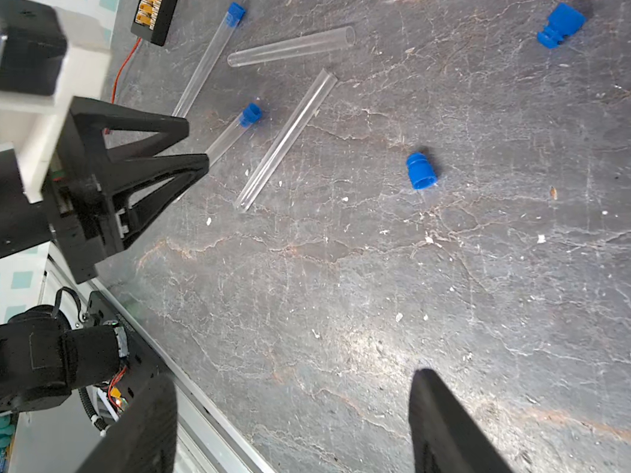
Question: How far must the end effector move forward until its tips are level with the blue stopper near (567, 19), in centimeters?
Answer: 17.3 centimeters.

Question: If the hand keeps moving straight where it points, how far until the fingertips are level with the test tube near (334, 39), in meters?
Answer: 0.278 meters.

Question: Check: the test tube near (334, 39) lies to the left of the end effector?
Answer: No.

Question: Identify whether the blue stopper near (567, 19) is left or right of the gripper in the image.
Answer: Right.

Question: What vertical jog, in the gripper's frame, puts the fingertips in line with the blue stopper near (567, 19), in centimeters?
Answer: 6.1 centimeters up.

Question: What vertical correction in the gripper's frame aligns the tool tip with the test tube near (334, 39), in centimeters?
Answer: 3.5 centimeters up.

